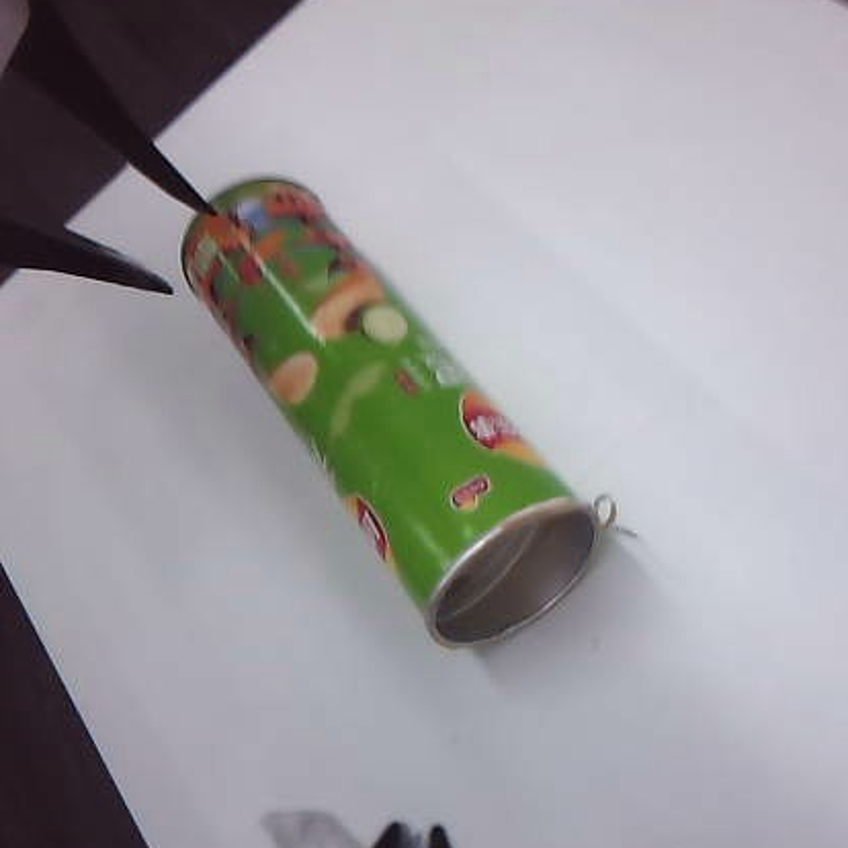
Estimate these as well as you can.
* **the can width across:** 6.3 cm
